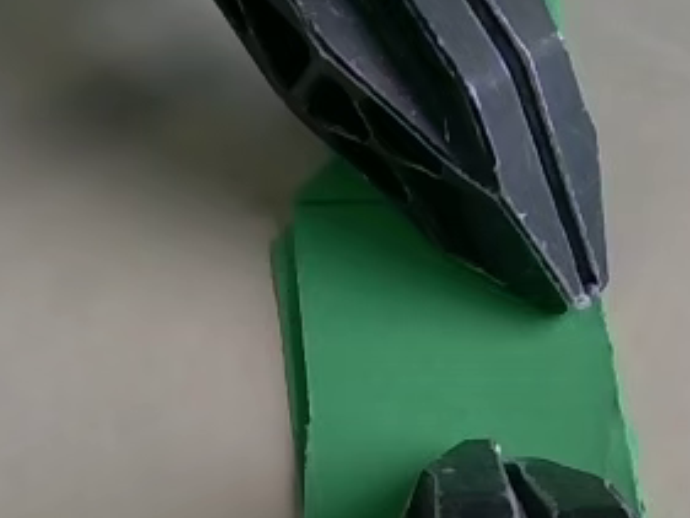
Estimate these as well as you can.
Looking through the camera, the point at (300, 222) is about 12.7 cm away.
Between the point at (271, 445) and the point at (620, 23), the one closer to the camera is the point at (271, 445).
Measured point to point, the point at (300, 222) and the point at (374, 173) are 1.5 cm apart.
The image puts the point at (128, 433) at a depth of 11.8 cm.
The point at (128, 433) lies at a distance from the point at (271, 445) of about 1.8 cm.
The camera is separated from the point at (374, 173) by 11.7 cm.
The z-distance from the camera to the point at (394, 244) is 12.4 cm.
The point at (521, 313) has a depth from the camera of 11.8 cm.
